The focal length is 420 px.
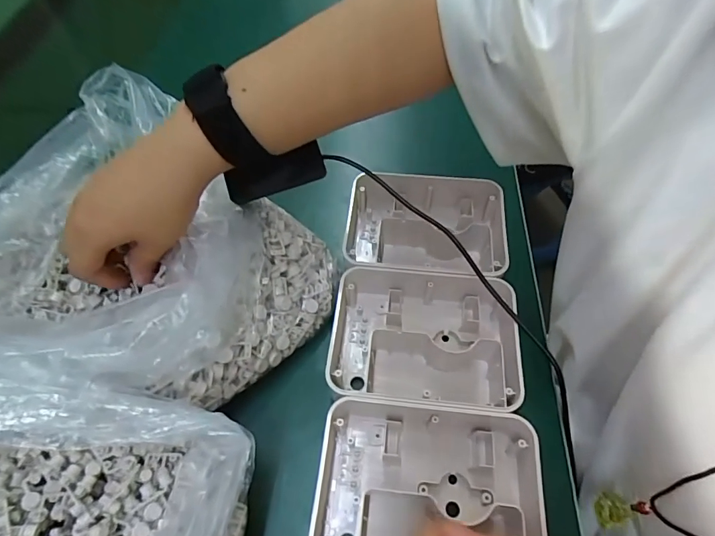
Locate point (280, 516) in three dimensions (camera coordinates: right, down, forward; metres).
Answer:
(-0.049, 0.158, 0.268)

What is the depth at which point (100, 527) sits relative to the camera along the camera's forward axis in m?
0.207

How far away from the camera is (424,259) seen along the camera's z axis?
367 mm

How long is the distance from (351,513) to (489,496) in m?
0.087

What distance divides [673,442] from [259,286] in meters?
0.239

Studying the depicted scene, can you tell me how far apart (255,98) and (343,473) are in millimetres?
239

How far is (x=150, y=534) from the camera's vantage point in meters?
0.202

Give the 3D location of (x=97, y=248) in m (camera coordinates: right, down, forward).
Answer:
(-0.160, -0.012, 0.263)

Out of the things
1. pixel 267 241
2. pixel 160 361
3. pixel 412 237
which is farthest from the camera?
pixel 412 237

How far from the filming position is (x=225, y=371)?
27.0 cm

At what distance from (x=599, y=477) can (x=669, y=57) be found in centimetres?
22.6

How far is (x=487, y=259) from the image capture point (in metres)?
0.361

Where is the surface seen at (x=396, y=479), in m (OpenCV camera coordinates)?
(0.026, 0.140, 0.277)

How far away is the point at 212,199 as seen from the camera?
0.324 m

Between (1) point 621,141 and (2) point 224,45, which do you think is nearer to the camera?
(1) point 621,141

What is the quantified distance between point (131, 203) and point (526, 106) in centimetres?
24.0

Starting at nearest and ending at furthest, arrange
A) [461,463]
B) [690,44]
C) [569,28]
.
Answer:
[690,44], [569,28], [461,463]

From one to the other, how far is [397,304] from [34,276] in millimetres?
266

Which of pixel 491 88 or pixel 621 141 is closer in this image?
pixel 621 141

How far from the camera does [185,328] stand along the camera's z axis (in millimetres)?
230

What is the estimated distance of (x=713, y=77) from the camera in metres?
0.173

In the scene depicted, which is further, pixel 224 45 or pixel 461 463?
pixel 224 45

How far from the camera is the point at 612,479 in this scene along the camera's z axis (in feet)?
0.765
